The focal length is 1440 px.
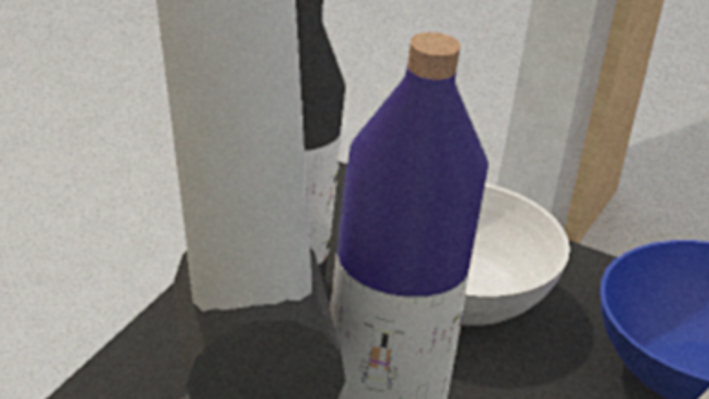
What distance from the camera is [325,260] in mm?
1140

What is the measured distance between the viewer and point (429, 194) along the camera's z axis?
0.87 m

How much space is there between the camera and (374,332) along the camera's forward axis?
93.0 centimetres

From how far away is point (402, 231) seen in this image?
0.89 m

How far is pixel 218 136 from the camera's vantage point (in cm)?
78.4

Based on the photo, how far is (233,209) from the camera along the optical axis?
811mm

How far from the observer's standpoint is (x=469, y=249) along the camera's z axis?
0.92m

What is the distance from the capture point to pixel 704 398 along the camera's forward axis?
920 millimetres
